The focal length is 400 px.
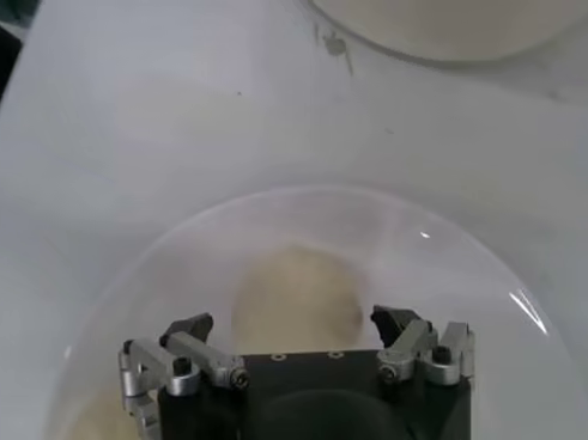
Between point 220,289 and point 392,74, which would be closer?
point 220,289

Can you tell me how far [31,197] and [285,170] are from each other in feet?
0.553

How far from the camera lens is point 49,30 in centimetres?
27.0

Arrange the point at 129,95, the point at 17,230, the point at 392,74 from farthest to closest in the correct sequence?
the point at 392,74, the point at 129,95, the point at 17,230

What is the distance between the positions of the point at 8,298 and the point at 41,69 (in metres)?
0.156

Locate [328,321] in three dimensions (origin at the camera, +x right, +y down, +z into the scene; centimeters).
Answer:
(2.1, 6.4, 24.9)

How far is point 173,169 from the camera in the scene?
265mm

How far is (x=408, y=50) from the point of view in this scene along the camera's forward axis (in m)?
0.295

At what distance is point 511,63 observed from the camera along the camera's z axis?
0.314 m

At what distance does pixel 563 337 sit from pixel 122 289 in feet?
0.958

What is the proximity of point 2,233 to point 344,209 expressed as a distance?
21.9 cm

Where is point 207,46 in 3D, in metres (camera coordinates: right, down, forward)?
(-0.063, -0.127, 0.287)

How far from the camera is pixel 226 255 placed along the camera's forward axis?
0.797 feet

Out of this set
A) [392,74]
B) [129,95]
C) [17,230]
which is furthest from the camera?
[392,74]

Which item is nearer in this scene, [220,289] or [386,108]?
[220,289]

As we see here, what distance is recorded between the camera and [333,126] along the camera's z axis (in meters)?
0.287

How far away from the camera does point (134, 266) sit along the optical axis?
0.743 ft

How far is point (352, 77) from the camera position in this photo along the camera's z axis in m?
0.297

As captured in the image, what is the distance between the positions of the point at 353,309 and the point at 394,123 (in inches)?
5.42

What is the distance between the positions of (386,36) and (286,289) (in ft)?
0.650

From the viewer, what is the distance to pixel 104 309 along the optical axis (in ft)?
0.736

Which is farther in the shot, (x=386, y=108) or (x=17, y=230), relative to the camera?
(x=386, y=108)

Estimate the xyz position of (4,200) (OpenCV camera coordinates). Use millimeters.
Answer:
(-188, -13, 244)
